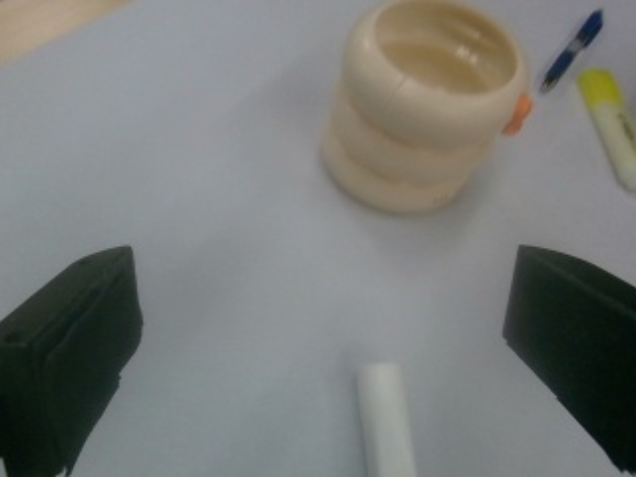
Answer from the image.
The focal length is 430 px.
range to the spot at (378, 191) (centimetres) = 27
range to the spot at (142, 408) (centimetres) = 21
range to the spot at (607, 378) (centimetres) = 8
